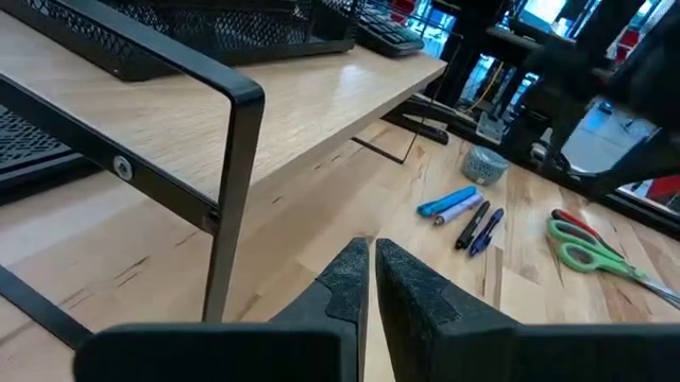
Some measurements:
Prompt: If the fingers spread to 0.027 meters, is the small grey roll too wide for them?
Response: Yes.

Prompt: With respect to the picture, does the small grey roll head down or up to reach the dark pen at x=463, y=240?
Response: Down.

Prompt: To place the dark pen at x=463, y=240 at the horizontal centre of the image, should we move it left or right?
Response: Left.

